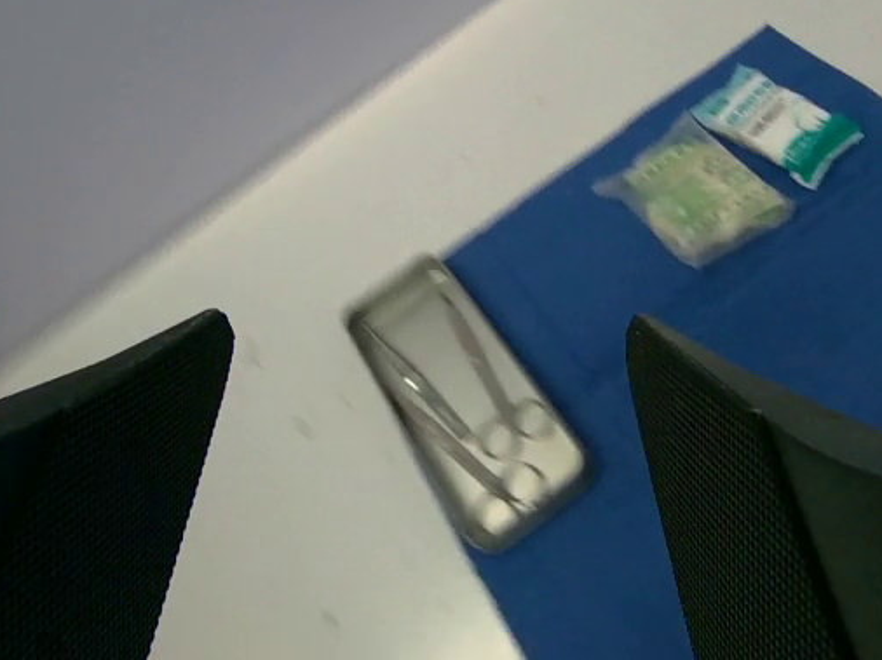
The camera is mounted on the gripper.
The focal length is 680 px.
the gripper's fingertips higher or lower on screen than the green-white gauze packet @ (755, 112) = Lower.
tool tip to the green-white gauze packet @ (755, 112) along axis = 12.1 inches.
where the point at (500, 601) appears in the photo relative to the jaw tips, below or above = Below.
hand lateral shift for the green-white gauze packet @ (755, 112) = Right by 8.7 inches.
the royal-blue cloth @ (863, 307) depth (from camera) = 16.6 inches.
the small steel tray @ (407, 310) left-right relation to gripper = Left.
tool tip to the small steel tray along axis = 8.6 inches.
